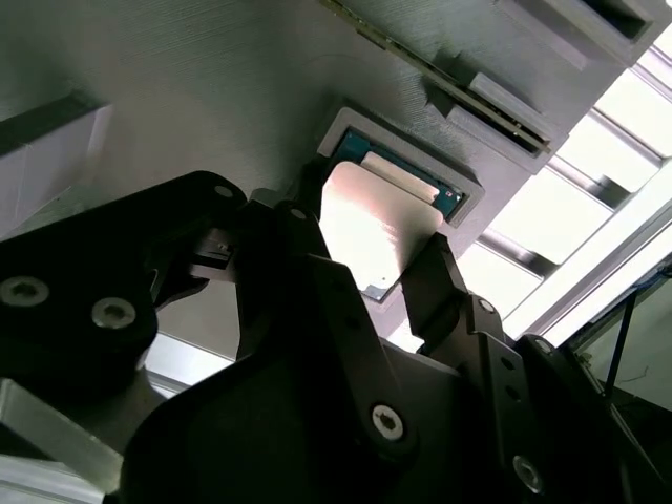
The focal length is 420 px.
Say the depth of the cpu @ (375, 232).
0.148m
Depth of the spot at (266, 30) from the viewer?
0.127m
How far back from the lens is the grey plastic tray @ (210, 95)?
0.138m
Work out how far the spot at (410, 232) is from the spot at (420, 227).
0.004m
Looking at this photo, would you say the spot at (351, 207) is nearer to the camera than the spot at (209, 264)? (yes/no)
no
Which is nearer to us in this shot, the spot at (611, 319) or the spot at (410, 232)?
the spot at (410, 232)
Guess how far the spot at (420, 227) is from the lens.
0.148m
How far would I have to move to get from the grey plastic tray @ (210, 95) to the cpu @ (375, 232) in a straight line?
0.073m
